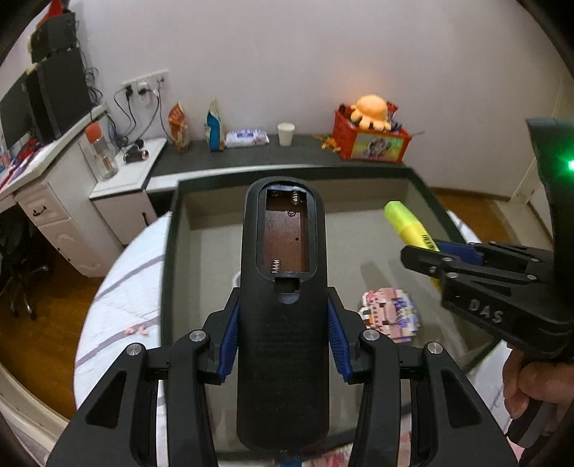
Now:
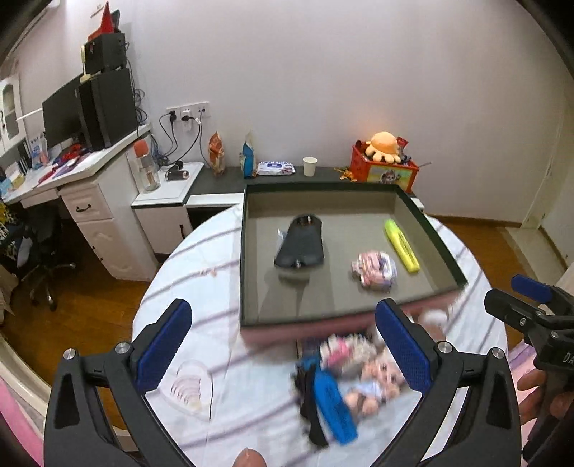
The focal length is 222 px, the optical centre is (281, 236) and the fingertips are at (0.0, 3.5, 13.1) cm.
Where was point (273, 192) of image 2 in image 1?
[225, 187]
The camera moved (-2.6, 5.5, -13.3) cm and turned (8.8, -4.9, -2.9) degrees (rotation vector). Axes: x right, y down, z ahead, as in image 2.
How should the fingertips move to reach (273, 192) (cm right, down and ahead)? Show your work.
Match in image 1: (225, 187)
Lens distortion: small
Corrected for the turn = (225, 187) rotated by (-8.8, 4.9, 2.9) degrees = (247, 220)
Parallax in y = 220 - 192 = 28 px
Pixels from centre = 220 - 236 = -16 px
Depth = (focal length * move down - pixels from centre * move ahead) / parallax = (222 * 5.5 - (-16) * (-13.3)) / 28 = (1221 - 212.8) / 28 = 1008.2 / 28 = 36.0 cm
Right of the camera: about -1.2 cm
Down from the camera: about -7.3 cm
Offset = (right, down, depth) - fingertips = (-1.2, -7.3, 36.0) - (0.0, 3.5, 13.1) = (-1.2, -10.8, 22.9) cm
Between the fingers? no
